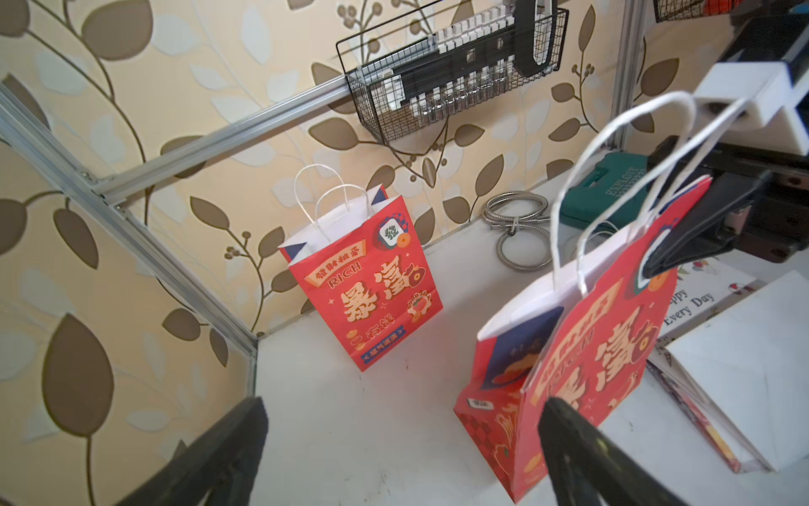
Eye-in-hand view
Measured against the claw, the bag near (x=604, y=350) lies right.
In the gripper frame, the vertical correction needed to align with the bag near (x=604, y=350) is 88 mm down.
